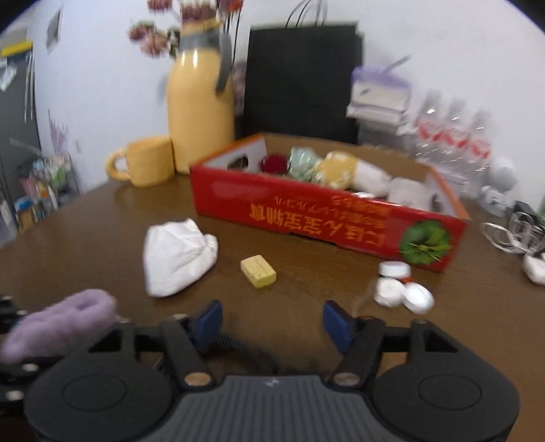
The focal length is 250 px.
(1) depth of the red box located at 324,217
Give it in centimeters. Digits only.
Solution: 26.3
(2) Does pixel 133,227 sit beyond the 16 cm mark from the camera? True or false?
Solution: True.
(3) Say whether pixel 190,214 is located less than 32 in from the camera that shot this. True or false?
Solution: True.
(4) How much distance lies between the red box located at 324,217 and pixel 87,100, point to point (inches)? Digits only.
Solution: 57.7
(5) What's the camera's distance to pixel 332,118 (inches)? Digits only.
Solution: 18.0
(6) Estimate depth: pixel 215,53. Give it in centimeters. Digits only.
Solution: 36.5
